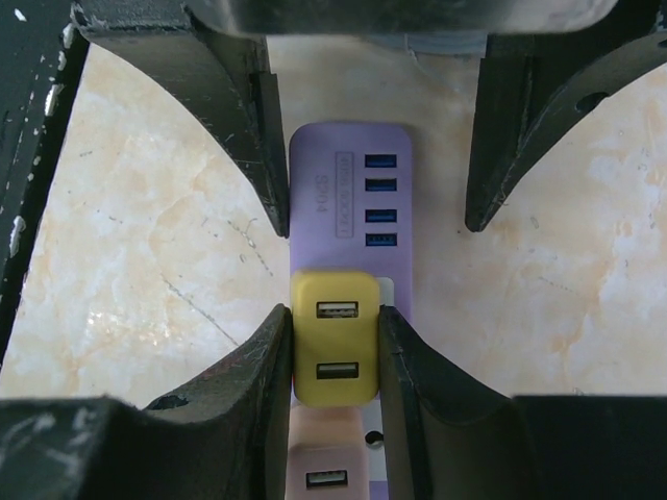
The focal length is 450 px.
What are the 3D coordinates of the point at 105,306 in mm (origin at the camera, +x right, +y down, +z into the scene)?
(-105, 26, 212)

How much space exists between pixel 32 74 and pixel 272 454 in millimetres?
209

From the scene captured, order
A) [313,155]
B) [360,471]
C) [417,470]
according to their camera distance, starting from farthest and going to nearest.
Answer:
[313,155] → [360,471] → [417,470]

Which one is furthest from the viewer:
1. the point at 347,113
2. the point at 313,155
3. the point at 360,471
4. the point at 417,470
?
the point at 347,113

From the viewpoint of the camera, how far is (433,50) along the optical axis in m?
0.207

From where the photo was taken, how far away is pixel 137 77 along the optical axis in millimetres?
209

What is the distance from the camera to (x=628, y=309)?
0.685 feet

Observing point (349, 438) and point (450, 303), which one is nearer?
point (349, 438)

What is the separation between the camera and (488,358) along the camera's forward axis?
0.210m

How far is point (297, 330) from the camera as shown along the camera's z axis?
0.131m

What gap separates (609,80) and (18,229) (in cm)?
23.7

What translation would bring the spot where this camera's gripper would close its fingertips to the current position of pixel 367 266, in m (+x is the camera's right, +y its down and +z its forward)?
(0.011, -0.015, 0.029)

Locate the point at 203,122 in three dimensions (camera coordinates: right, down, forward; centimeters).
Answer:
(-3.6, -3.6, 12.9)

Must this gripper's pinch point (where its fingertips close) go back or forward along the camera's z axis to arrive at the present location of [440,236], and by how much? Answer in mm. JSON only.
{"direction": "forward", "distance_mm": 60}

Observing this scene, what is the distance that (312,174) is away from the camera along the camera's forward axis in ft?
0.580

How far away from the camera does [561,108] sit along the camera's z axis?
0.391 feet

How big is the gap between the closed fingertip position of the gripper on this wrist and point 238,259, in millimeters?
79

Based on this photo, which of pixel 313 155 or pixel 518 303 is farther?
pixel 518 303

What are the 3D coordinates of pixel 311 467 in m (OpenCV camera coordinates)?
(-0.007, 0.065, 0.134)

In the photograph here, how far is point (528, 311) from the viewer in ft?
0.687

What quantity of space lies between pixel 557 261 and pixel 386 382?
0.135m

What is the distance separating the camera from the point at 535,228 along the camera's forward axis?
0.209m

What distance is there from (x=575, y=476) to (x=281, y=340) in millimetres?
90

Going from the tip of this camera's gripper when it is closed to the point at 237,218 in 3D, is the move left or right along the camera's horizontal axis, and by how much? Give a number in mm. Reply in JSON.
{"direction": "left", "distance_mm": 47}

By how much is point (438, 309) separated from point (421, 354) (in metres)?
0.115

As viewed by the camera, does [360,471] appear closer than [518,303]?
Yes

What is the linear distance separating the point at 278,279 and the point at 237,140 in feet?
0.287
